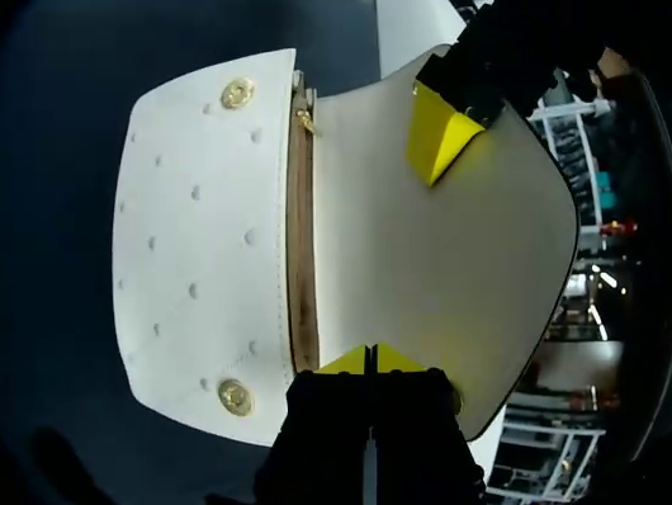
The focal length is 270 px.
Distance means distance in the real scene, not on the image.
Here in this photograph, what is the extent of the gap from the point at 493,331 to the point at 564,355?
3.660 meters

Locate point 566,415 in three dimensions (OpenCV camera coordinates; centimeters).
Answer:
(202.5, 156.2, 143.0)

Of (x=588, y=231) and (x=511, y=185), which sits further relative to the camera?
(x=588, y=231)

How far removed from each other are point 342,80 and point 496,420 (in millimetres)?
740

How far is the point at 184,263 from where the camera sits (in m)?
0.127

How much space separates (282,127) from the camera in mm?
121

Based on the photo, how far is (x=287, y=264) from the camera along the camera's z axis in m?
0.120

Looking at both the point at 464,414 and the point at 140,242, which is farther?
the point at 140,242

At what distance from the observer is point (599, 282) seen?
197.0 cm

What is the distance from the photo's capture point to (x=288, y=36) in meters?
0.284

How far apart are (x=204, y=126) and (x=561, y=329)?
373.7 centimetres

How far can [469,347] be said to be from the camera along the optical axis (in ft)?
0.322

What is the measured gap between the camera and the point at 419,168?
113mm

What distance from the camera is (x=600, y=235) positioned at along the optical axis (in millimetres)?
1406

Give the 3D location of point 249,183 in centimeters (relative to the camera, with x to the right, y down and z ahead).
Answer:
(-4.2, -3.2, 12.0)

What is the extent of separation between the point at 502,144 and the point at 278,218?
99 mm

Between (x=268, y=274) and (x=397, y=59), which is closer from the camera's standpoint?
(x=268, y=274)
